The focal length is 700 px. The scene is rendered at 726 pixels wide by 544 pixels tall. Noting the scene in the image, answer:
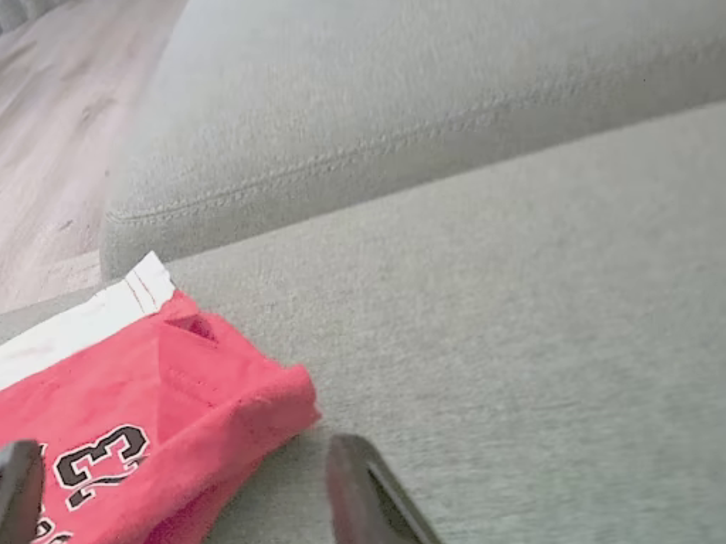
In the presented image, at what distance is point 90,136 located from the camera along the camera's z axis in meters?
1.73

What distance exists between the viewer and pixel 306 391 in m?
0.17

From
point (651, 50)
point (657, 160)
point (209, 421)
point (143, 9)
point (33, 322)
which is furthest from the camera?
point (143, 9)

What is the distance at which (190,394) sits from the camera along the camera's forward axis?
196 millimetres

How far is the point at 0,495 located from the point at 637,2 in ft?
1.54

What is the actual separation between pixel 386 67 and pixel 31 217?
3.828ft

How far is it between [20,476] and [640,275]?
0.630 ft

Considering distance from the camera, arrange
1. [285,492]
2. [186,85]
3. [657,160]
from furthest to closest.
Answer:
1. [186,85]
2. [657,160]
3. [285,492]

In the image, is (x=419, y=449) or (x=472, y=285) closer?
(x=419, y=449)

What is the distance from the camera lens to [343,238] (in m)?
0.31

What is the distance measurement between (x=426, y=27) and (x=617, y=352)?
1.169 feet

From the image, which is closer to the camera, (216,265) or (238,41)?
(216,265)

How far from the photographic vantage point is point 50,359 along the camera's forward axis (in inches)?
10.16

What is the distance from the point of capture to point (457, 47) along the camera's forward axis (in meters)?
0.49

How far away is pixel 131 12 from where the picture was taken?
2678 mm

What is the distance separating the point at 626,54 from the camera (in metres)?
0.45

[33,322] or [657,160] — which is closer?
[657,160]

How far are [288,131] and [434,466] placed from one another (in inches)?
13.45

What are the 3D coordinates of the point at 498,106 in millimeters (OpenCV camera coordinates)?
(73, -92, 458)

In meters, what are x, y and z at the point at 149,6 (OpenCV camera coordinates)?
(-0.776, -0.972, 2.643)

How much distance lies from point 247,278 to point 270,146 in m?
0.20

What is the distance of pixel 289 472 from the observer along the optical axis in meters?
0.19

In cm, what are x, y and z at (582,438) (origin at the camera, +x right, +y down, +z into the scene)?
(5.2, 4.1, 18.2)
